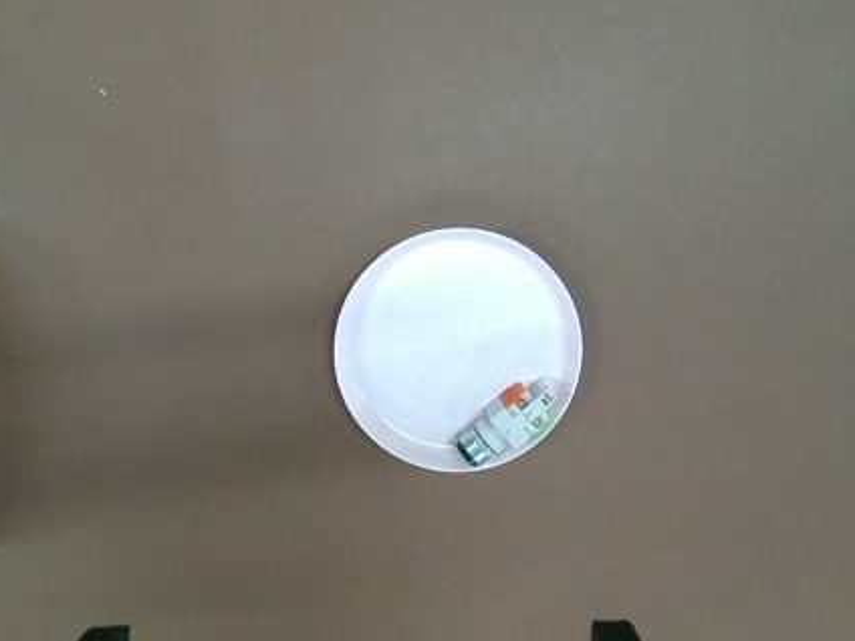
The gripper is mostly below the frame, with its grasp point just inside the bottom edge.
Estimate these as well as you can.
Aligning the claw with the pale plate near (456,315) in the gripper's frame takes 4.7 cm right and 3.9 cm up.
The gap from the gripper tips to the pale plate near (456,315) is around 43.9 cm.
